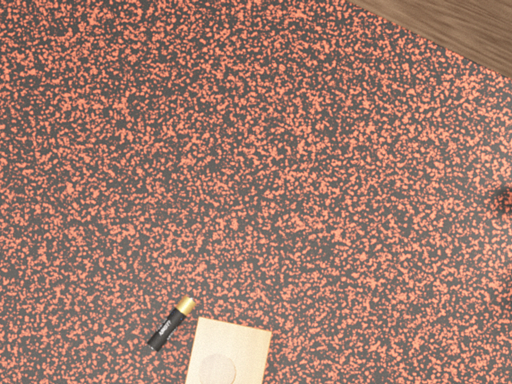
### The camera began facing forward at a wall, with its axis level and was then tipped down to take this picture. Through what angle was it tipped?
80 degrees

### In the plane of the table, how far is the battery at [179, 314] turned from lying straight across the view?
52 degrees

